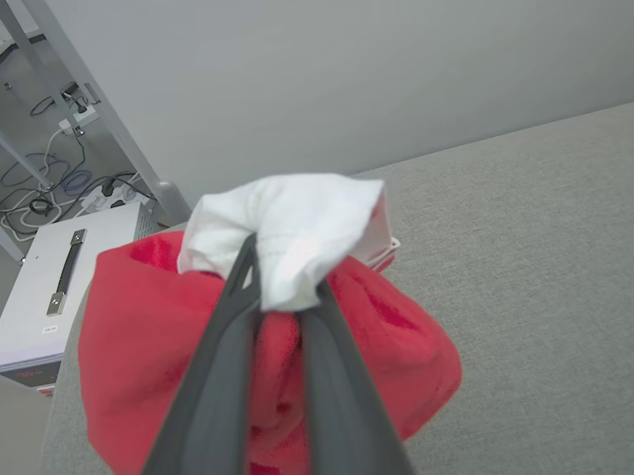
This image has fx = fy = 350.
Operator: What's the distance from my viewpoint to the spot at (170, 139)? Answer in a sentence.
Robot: In this image, the depth of the spot at (170, 139) is roughly 56.2 cm.
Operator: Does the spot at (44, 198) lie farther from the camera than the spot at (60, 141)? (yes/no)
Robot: no
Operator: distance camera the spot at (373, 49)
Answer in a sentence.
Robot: From the viewpoint of this photo, the spot at (373, 49) is 50.3 cm away.
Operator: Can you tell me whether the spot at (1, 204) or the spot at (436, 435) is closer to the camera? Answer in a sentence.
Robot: Between the spot at (436, 435) and the spot at (1, 204), the nearer to the camera turns out to be the spot at (436, 435).
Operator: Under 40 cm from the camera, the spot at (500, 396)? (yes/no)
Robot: yes
